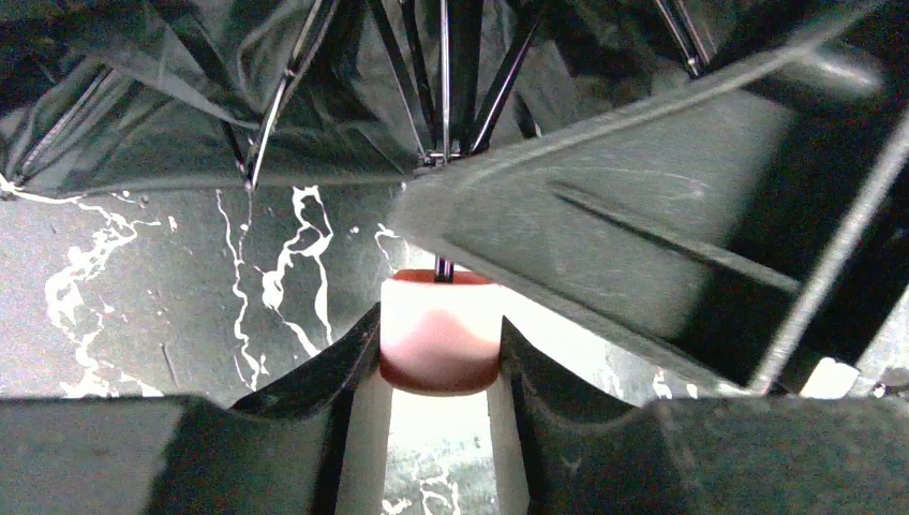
To fit around the stubby pink handle, the fingers should spread 3 centimetres.
By my estimate, the stubby pink handle is 11 centimetres from the camera.
